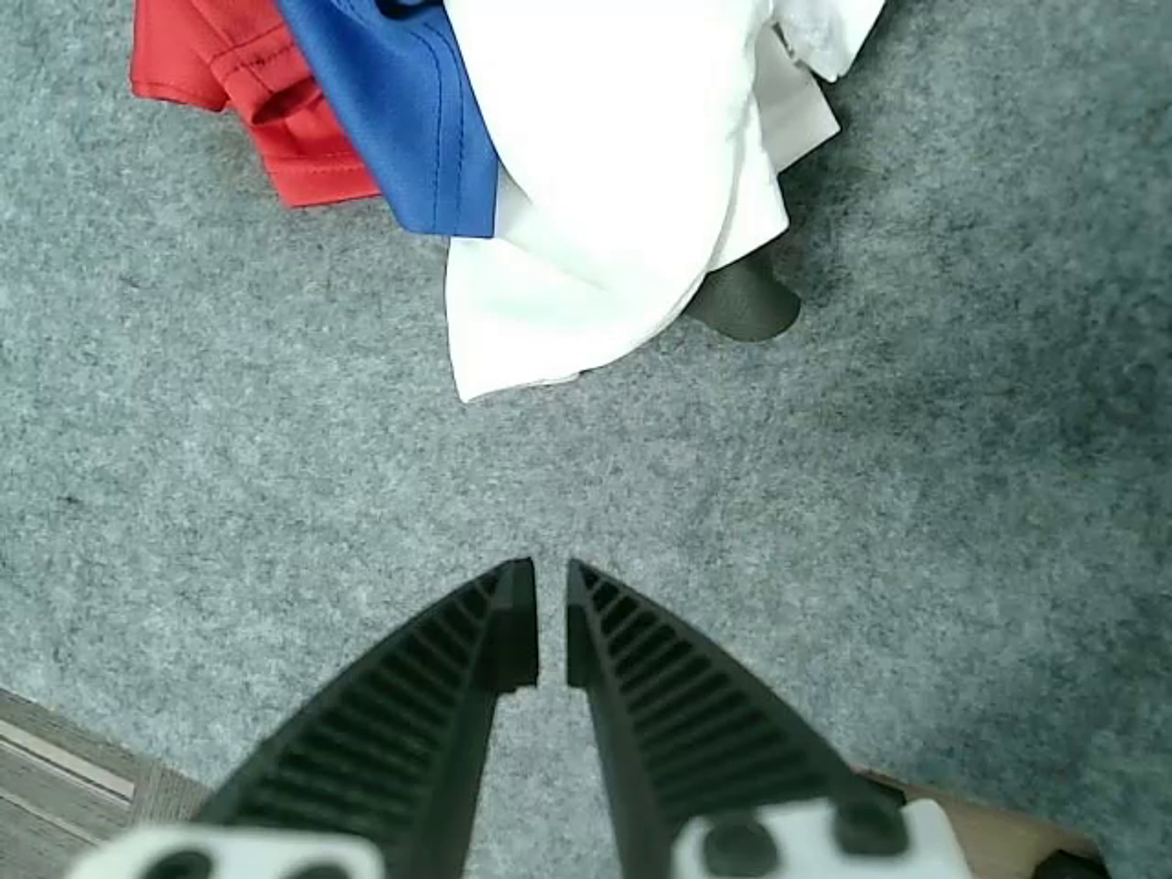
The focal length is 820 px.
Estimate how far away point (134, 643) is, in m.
0.292
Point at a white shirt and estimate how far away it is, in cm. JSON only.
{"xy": [625, 167], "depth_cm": 17.8}
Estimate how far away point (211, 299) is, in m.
0.281
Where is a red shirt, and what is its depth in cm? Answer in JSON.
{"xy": [248, 85], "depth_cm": 23.0}
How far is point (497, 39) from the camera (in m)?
0.179
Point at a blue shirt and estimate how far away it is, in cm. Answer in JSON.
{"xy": [394, 112], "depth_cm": 21.0}
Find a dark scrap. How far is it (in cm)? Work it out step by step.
Location: (742, 304)
Edges: (706, 324), (784, 284)
Size in pixels = √((784 − 706)² + (324 − 284)²) = 88 px
True size ≈ 2.1 cm
Distance = focal length × true size / size in pixels = 820 × 2.1 / 88 = 19.6 cm
